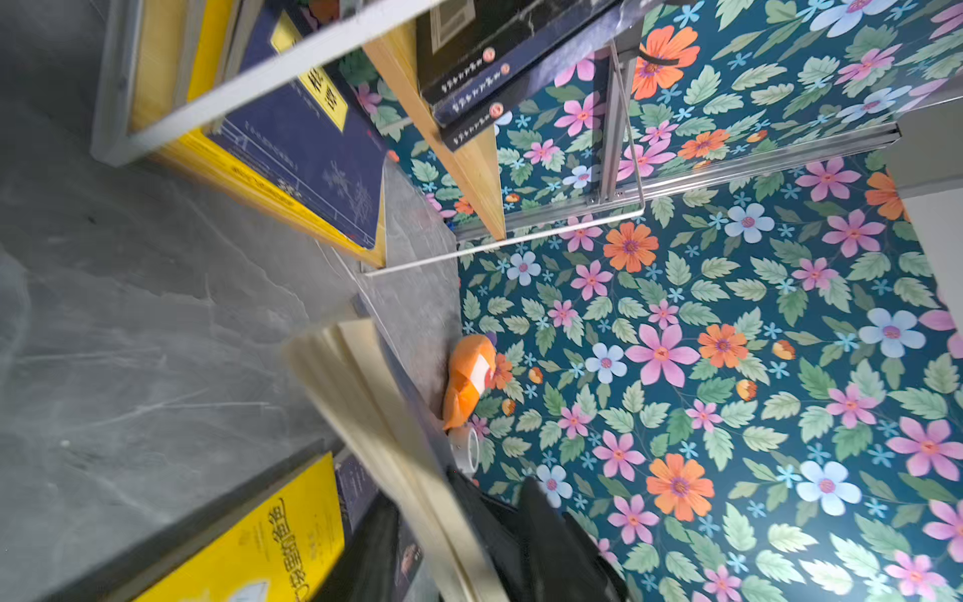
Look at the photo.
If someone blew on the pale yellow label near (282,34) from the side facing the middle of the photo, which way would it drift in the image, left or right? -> left
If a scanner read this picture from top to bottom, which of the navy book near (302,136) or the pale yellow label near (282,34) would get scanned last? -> the navy book
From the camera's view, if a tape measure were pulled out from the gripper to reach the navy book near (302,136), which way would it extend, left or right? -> left
